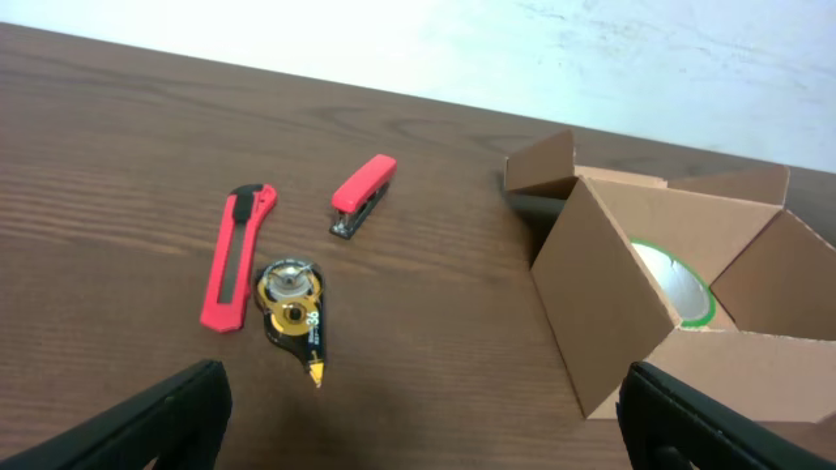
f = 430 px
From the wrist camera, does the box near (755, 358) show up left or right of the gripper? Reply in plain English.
In the photo, the box near (755, 358) is found to the right of the gripper.
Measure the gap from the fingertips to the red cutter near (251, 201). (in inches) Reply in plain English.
The gap from the gripper tips to the red cutter near (251, 201) is around 11.4 inches.
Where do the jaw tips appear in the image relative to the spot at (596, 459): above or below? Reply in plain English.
The jaw tips appear above the spot at (596, 459) in the image.
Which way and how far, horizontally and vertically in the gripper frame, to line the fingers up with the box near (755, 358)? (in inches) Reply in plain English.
To line the gripper up with the box near (755, 358) in its own frame, it should move 7.5 inches right and 3.7 inches down.
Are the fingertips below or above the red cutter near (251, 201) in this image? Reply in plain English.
In the image, the fingertips are below the red cutter near (251, 201).
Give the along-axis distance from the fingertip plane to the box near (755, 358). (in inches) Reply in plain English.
The along-axis distance from the fingertips to the box near (755, 358) works out to 4.4 inches.
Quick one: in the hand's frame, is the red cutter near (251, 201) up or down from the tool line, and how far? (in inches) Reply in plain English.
The TCP, moving up or down in the tool frame to center on the red cutter near (251, 201), needs to go 2.1 inches down.
